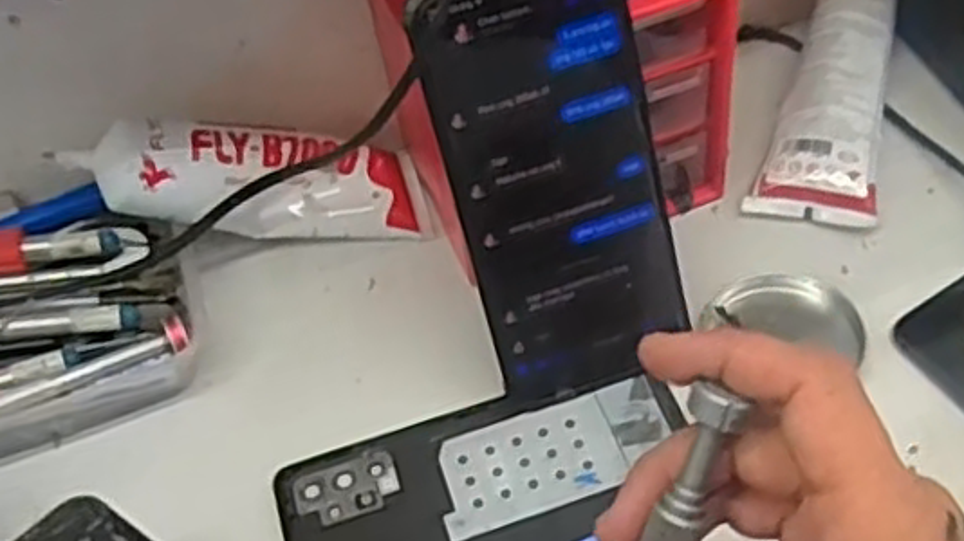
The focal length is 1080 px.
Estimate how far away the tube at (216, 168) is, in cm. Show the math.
Opposite edges: (56, 163), (421, 190)
Real size ≈ 15.7 cm
Size in the image = √((421 - 56)² + (190 - 163)²) = 366 px
Depth = focal length · real size / size in the image = 1080 · 15.7 / 366 = 46.3 cm
